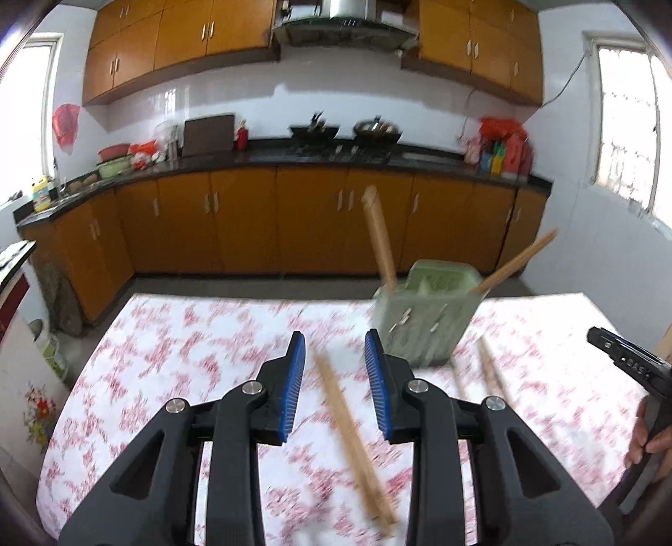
(1) Of the two, the pale green slotted holder located at (424,315) and the spot at pixel (450,90), which is closest to the camera?
Solution: pale green slotted holder located at (424,315)
(2) What's the camera's distance to the spot at pixel (118,260)? Measure in feet. Number only.
Solution: 4.3
(3) Tell me the distance from the camera to the spot at pixel (376,53). Measure in feet. Number only.
Solution: 4.5
(4) Determine the distance from the pale green slotted holder located at (424,315) to the spot at pixel (139,212). Measure in feet. Number only.
Solution: 5.8
(5) Find the depth of the spot at pixel (139,212). Measure in feet. Number only.
Solution: 4.2
(6) distance from camera to the spot at pixel (145,168)? Measure in feet. Number only.
Solution: 4.6
